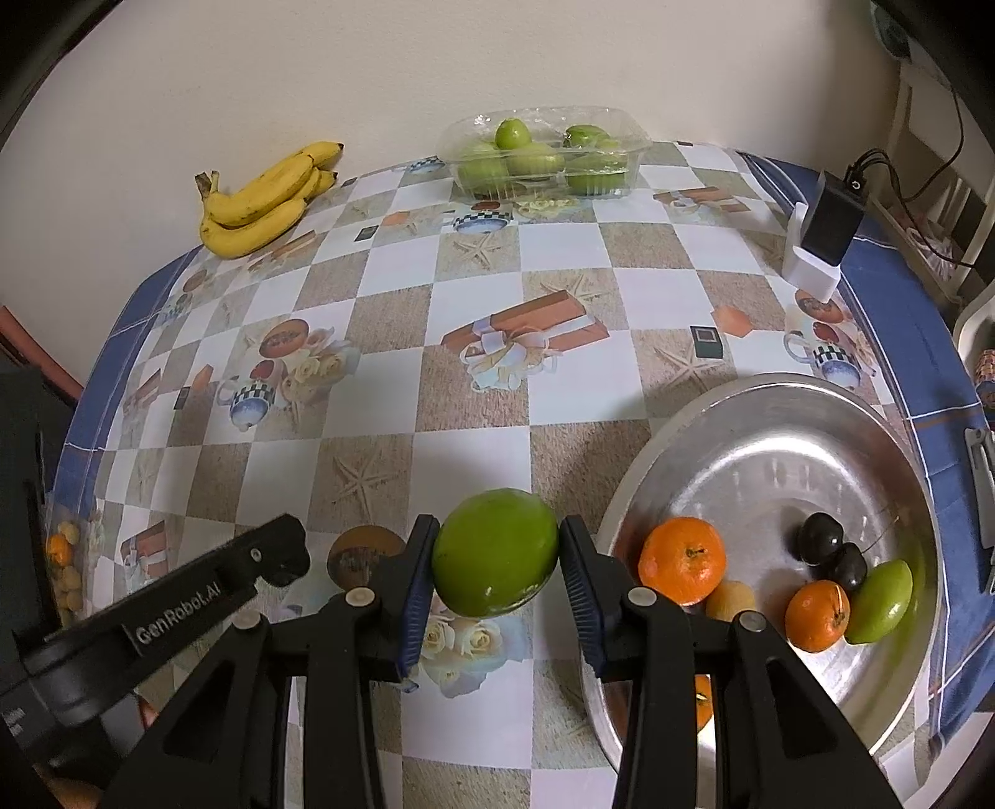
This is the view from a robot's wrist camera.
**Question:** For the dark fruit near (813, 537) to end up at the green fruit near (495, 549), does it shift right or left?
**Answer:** left

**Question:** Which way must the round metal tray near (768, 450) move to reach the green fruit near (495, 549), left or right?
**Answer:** left

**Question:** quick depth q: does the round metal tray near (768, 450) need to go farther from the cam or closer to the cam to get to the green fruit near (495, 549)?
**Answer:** closer

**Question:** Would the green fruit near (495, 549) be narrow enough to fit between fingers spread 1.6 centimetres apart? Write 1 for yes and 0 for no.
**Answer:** 0

